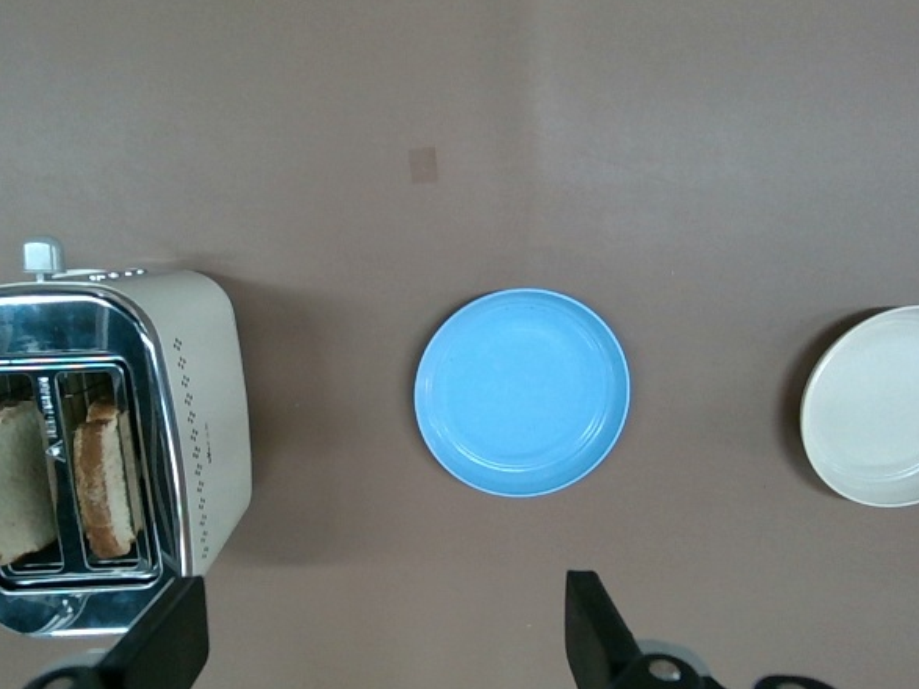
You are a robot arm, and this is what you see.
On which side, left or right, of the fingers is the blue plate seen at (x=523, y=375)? Right
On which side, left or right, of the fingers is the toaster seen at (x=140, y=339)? Left
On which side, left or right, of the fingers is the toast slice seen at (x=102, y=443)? Left
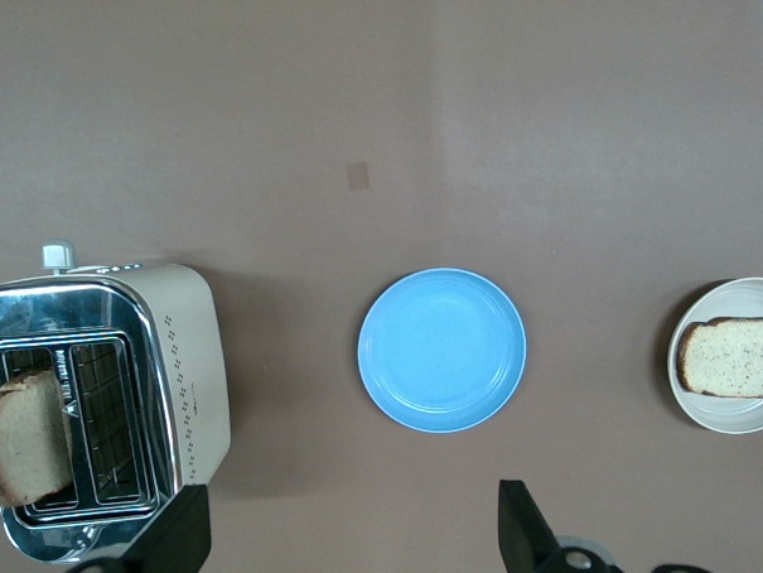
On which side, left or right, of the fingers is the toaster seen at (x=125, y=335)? Left
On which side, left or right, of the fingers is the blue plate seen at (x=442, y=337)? Right
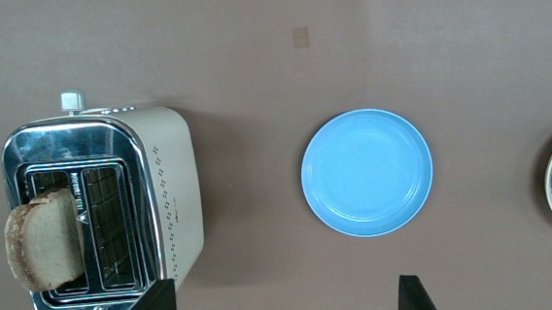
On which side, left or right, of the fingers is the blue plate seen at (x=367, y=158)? Right
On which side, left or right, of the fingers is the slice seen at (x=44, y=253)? Left
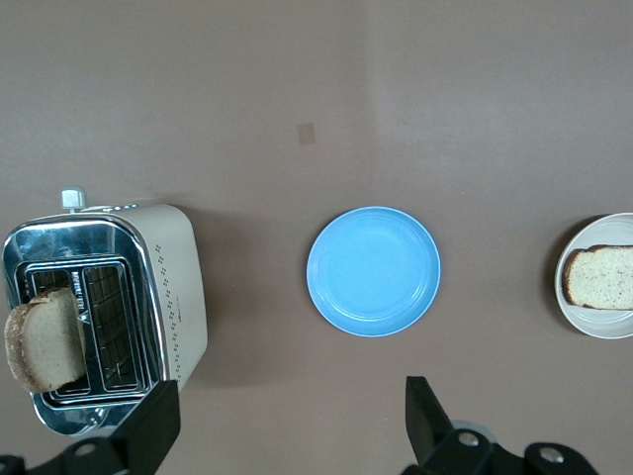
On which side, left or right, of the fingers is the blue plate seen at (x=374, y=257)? Right
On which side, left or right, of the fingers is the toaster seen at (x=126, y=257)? Left
